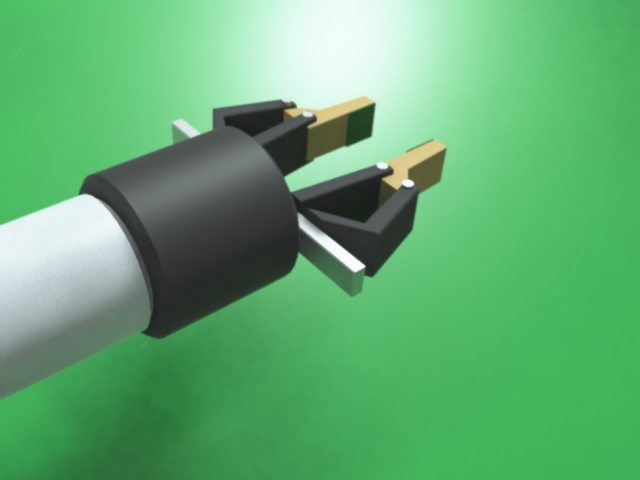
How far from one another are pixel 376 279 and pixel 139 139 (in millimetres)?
151

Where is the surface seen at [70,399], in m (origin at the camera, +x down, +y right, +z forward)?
(0.075, -0.117, 0.388)

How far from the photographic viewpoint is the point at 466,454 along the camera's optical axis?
0.413m

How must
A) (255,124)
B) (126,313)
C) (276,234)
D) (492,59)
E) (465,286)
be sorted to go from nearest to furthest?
(126,313) → (276,234) → (255,124) → (465,286) → (492,59)

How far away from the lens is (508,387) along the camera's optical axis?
43.3 centimetres

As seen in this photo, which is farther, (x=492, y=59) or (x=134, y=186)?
(x=492, y=59)

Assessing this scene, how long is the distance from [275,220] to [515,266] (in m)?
0.206

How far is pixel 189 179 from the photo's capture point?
0.961ft

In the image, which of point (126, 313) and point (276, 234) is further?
point (276, 234)

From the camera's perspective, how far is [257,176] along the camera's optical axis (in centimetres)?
30.3

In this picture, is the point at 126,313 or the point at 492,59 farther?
the point at 492,59

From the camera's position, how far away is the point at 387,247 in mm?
323

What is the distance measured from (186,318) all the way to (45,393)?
0.417 feet

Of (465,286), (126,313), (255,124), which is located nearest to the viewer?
(126,313)

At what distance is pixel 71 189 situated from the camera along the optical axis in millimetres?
433

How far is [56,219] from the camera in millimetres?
279

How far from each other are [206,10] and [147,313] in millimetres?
267

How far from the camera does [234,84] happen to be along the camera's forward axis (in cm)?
48.1

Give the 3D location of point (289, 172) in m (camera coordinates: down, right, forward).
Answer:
(-0.030, -0.014, 0.372)

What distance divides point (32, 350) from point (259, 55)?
278mm

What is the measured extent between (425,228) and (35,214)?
239 millimetres

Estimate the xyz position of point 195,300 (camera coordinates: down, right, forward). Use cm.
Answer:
(2.1, -4.4, 29.3)

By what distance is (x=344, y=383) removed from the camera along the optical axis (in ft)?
1.367
